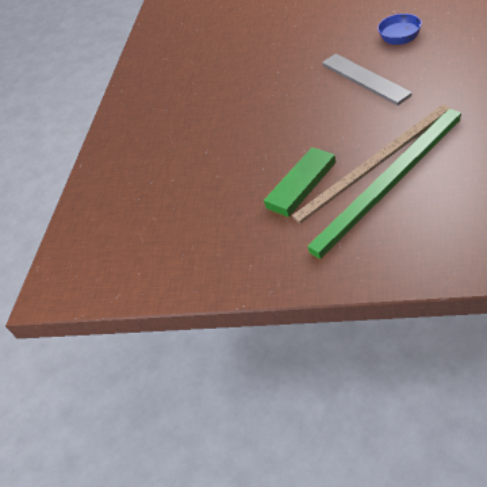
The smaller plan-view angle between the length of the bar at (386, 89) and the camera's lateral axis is 54°.
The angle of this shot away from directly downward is 44°.
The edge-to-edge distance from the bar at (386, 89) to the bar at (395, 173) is 6.6 cm.
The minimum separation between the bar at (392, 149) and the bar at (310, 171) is 0.6 cm.
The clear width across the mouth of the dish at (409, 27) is 6.0 cm.
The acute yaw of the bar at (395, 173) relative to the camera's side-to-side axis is 44°.
